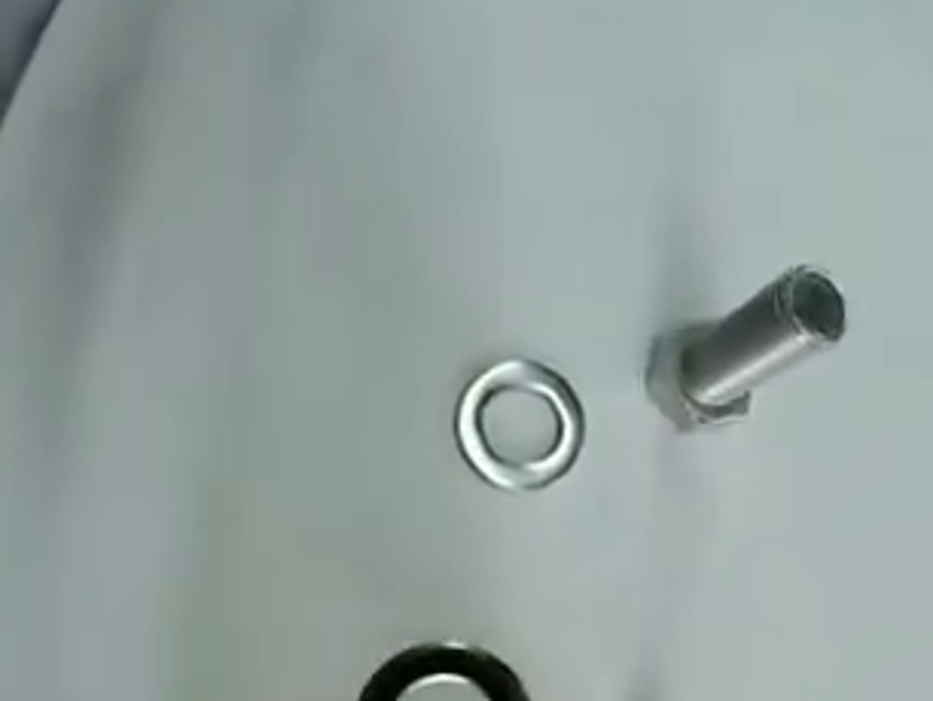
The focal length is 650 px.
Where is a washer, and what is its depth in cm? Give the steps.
Pixel: (513, 376)
Endpoints: (455, 425), (583, 425)
Size in pixels = 583 − 455 = 128 px
Real size ≈ 3.5 cm
Depth = focal length × real size ÷ size in pixels = 650 × 3.5 ÷ 128 = 17.8 cm
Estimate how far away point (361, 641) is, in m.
0.165
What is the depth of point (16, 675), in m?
0.160
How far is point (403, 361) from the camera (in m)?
0.177
